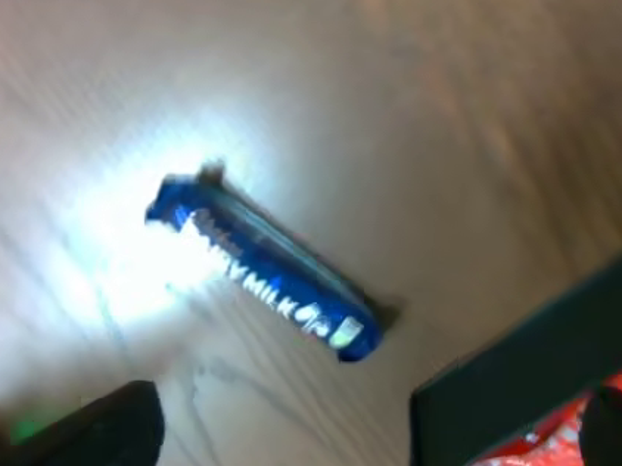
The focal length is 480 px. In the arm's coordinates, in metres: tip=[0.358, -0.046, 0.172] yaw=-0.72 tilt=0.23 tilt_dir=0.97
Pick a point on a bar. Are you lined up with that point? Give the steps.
Bar: at (263, 270)
Where the gripper would land: (376, 227)
Error right in the picture ≈ -0.061 m
Error up in the picture ≈ -0.020 m
Picture right, in the arm's axes = (cos(yaw), sin(yaw)) = (cos(-0.72), sin(-0.72)) = (0.752, -0.659)
Picture up, in the arm's axes = (-sin(yaw), cos(yaw)) = (0.659, 0.752)
Move = error right × picture right + error up × picture up = -0.061 × (0.752, -0.659) + (-0.020) × (0.659, 0.752) = (-0.059, 0.025) m
Target = tip + move = (0.358, -0.046) + (-0.059, 0.025) = (0.299, -0.021) m
Distance to move = √((-0.059)² + 0.025²) = 0.064 m
Lined up (within 0.02 m)? 0.064 ≥ 0.02, so no
